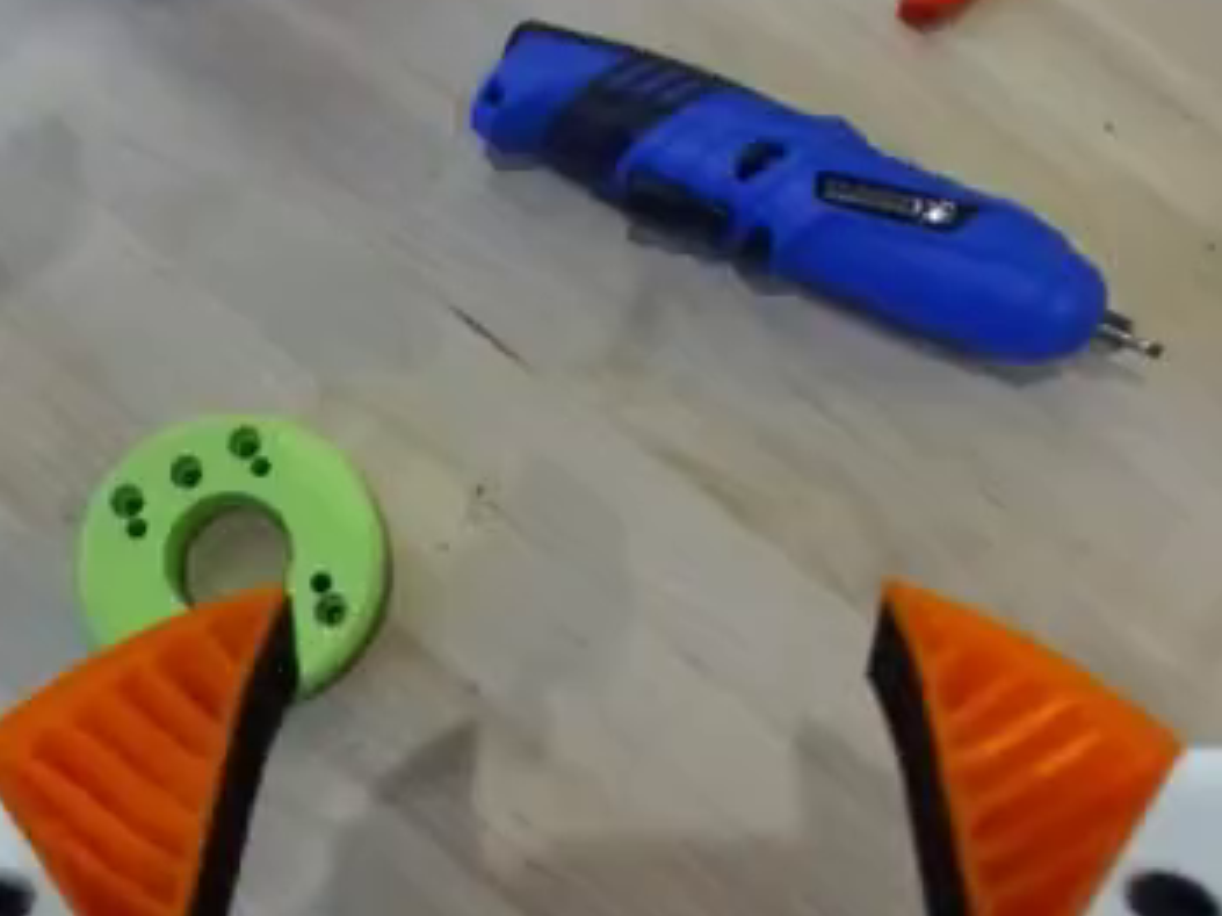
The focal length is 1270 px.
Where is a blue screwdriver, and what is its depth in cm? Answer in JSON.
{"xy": [792, 189], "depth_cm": 37.0}
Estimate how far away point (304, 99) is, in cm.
41.1
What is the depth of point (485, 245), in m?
0.403
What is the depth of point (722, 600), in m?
0.381
